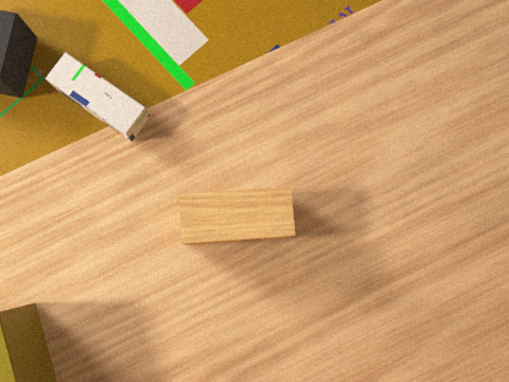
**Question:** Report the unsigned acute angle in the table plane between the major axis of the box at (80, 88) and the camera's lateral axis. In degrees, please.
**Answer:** approx. 35 deg

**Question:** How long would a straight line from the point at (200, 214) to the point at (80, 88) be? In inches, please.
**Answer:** approx. 5.1 inches

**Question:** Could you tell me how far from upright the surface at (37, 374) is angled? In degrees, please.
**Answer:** approx. 0 deg

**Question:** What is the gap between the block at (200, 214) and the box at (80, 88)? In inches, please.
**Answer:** approx. 2.4 inches

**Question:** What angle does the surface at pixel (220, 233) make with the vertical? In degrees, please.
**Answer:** approx. 90 deg

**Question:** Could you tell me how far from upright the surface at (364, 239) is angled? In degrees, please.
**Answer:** approx. 90 deg

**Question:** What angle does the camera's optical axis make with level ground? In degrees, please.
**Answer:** approx. 82 deg

